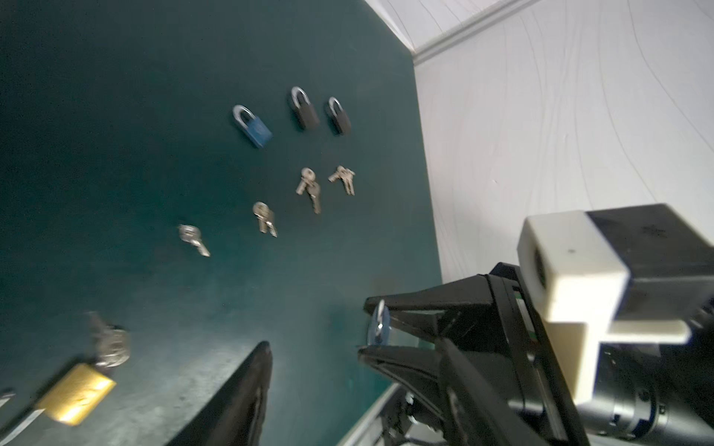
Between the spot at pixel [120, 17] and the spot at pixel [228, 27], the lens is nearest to the spot at pixel [120, 17].
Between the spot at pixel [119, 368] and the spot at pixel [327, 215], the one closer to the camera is the spot at pixel [119, 368].
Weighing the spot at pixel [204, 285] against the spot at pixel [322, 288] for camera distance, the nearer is the spot at pixel [204, 285].
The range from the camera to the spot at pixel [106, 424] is 17.1 cm.
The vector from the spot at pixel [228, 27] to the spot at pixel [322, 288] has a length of 31.1 cm.
